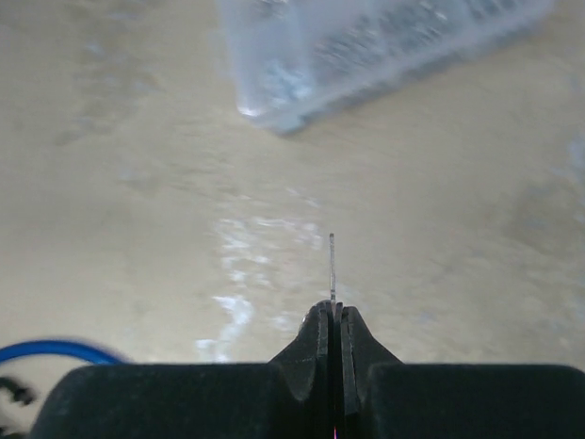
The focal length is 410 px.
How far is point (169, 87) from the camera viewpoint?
36.3cm

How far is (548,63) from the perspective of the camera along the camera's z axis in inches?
9.65

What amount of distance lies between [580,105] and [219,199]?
257 mm

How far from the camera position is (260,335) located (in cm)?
29.5

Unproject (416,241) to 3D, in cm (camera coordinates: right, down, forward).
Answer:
(8.2, 1.5, 26.1)

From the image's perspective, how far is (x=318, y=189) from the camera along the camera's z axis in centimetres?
29.4

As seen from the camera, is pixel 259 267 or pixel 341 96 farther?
pixel 259 267

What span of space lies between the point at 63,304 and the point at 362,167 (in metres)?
0.28

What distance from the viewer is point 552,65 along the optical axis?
24.4cm

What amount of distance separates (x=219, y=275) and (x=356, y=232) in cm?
11.0

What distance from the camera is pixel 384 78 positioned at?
0.25 meters

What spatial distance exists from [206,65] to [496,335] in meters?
0.30

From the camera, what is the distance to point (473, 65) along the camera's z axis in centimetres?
26.4

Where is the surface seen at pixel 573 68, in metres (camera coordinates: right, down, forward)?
(0.177, -0.096, 0.239)

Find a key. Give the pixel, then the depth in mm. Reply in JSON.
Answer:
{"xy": [332, 264], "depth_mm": 281}

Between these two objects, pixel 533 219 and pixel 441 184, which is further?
pixel 441 184

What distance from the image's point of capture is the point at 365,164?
28.4 centimetres
